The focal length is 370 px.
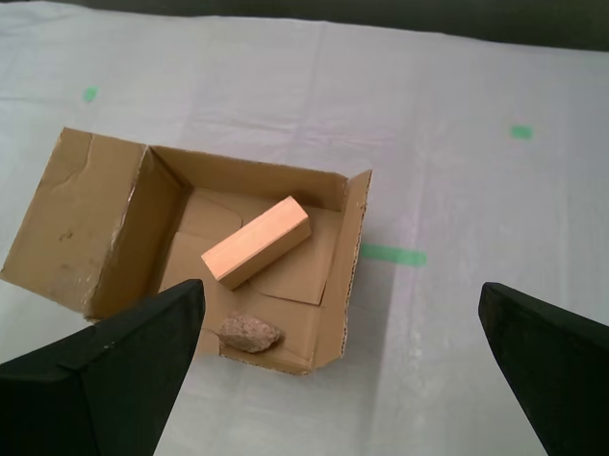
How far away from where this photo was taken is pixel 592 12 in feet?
1.805

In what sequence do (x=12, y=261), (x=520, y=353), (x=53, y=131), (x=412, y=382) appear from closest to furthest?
1. (x=520, y=353)
2. (x=12, y=261)
3. (x=412, y=382)
4. (x=53, y=131)

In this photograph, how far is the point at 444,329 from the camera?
17.18 inches

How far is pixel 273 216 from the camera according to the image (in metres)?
0.433

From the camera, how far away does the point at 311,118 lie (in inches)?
21.87

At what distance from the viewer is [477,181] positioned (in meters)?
0.499

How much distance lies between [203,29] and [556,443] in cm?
71.9

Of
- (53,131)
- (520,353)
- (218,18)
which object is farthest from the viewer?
(218,18)

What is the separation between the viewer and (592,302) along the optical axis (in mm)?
441

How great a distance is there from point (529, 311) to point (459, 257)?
40.5cm

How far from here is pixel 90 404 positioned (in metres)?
0.061

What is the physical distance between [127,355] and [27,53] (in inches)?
32.16

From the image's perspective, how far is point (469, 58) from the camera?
0.569 metres

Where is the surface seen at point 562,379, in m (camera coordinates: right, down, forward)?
(0.053, 0.031, 0.076)

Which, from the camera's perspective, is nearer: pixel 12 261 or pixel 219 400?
pixel 12 261

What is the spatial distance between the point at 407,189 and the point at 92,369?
18.88 inches

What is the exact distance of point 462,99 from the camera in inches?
21.45

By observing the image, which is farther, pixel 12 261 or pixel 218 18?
pixel 218 18

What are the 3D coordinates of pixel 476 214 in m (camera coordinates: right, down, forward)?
(0.225, -0.018, 0.483)

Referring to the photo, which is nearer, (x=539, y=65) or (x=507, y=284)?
(x=507, y=284)

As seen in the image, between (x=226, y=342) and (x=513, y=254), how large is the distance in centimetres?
36.8

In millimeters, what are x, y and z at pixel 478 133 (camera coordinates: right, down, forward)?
(247, -135, 524)

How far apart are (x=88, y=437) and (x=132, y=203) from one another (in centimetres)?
39.6
